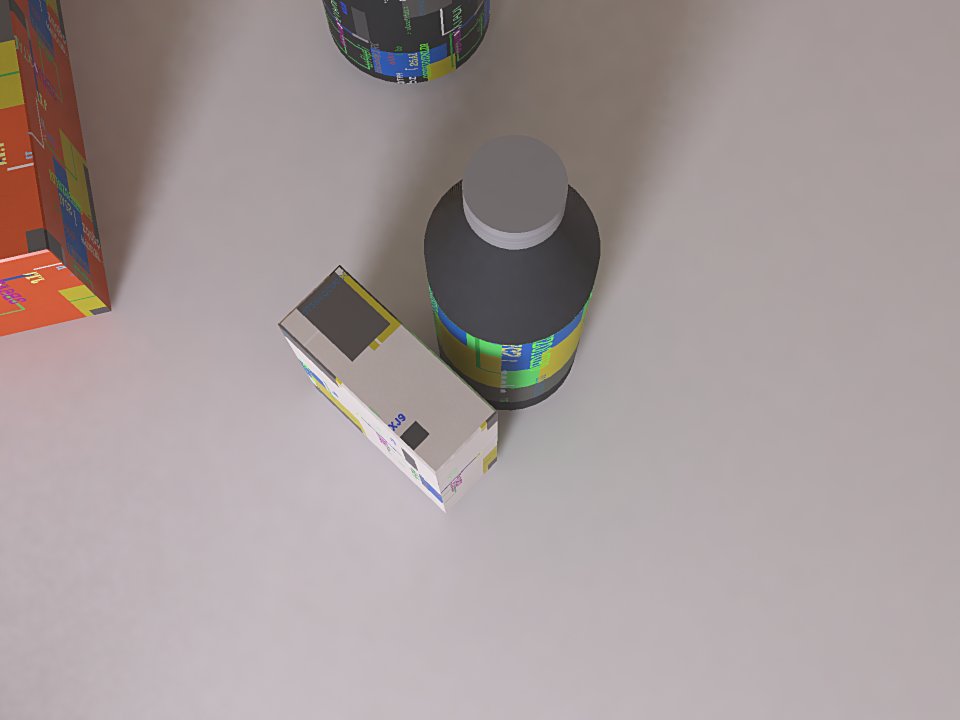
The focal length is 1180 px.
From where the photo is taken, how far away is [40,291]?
0.459 meters

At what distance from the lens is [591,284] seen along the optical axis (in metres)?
0.378

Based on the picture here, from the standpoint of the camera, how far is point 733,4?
53.3cm

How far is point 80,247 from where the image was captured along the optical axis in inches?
18.53

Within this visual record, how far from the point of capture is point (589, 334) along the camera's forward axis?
0.493m

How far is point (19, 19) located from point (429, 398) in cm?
22.9

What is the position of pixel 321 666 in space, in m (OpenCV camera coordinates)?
(-0.062, 0.119, 0.459)

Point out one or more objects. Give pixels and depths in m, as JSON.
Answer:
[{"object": "bottle", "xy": [511, 272], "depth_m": 0.354}]

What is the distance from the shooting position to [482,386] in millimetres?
453

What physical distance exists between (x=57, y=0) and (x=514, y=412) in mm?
278

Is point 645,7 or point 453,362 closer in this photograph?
point 453,362

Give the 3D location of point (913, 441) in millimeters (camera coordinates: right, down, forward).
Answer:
(176, 33, 480)

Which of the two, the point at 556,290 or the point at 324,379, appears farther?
the point at 324,379

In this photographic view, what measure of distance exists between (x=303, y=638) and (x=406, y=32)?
0.245 metres

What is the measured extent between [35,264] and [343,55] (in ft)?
0.563

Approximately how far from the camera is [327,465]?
1.573ft

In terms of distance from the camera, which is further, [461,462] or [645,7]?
[645,7]

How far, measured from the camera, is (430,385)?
1.286ft
